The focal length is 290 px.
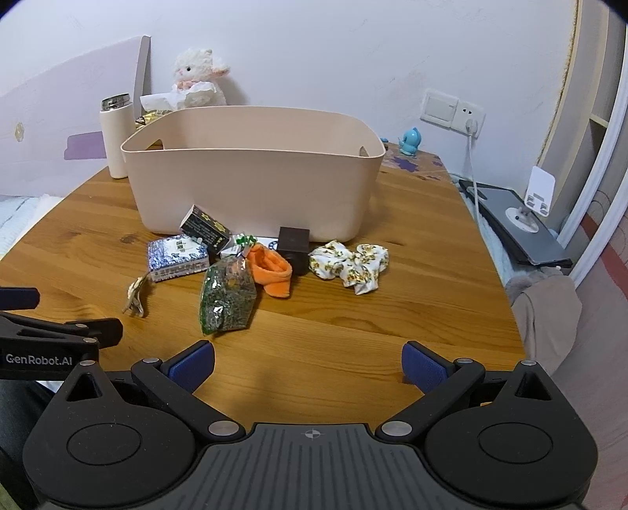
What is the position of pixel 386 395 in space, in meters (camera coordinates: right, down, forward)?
(0.058, 0.096, 0.217)

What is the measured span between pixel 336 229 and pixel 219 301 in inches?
6.05

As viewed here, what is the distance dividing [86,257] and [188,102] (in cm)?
47.7

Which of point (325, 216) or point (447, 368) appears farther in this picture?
point (325, 216)

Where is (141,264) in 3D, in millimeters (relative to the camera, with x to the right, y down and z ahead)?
(-194, -12, 290)

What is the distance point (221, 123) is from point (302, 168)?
9.37 inches

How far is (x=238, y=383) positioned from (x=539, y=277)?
1.896 ft

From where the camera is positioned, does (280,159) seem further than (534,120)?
No

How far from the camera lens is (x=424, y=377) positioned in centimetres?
10.8

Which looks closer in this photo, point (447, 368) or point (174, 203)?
point (447, 368)

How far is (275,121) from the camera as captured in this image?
1.337ft

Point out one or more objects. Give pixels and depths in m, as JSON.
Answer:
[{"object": "black cube", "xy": [293, 245], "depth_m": 0.290}]

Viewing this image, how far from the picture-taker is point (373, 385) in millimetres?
223

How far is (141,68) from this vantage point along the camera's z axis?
22.65 inches

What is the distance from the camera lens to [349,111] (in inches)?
26.48

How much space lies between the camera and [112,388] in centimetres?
6.3

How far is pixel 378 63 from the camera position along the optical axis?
572 millimetres

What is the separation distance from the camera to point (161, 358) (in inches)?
8.52
